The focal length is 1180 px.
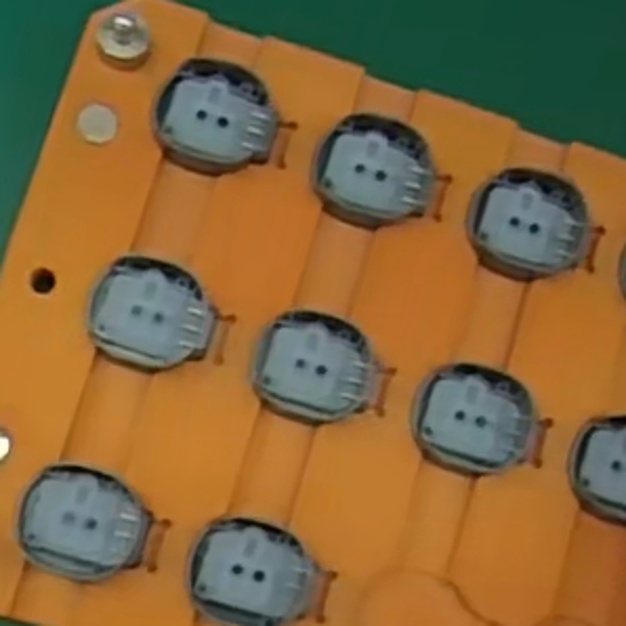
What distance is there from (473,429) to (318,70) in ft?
0.315

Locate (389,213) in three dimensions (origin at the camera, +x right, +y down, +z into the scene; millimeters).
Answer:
(19, -24, 290)

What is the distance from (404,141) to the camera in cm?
29.4

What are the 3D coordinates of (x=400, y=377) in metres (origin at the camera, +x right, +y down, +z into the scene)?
(0.021, 0.015, 0.284)

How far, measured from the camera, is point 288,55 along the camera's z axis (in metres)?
0.296

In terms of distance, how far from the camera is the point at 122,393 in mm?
273

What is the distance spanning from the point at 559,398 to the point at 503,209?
0.049m

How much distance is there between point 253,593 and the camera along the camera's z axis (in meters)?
0.268

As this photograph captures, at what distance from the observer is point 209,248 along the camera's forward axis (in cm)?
28.3

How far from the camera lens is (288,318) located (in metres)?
0.282

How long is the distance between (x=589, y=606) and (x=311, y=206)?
0.118 meters

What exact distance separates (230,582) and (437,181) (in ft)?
0.361

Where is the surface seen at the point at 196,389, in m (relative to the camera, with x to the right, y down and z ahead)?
(-0.027, 0.018, 0.276)

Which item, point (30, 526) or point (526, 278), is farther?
point (526, 278)

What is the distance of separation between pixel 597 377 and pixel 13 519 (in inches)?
5.67

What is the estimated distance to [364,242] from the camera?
11.37 inches

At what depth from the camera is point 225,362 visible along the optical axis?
0.910ft

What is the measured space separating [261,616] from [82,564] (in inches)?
1.68

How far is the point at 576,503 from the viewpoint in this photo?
0.285 metres
